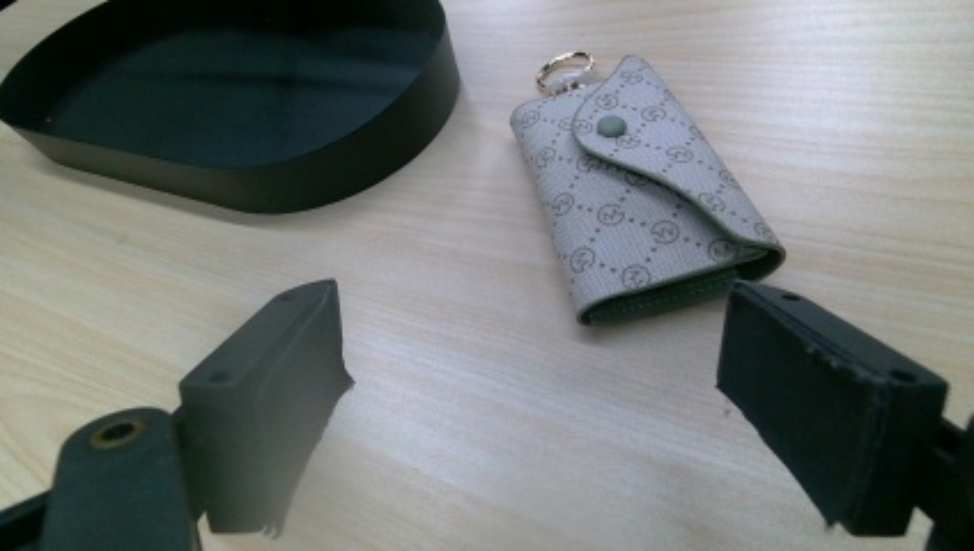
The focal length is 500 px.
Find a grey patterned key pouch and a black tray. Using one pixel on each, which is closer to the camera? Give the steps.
Grey patterned key pouch: at (660, 233), depth ≈ 15.7 cm
Black tray: at (251, 106), depth ≈ 28.1 cm
Comparison: 15.7 < 28.1
Closer: grey patterned key pouch
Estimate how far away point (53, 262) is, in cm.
23.9
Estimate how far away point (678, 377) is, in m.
0.151
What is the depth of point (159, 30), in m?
0.356
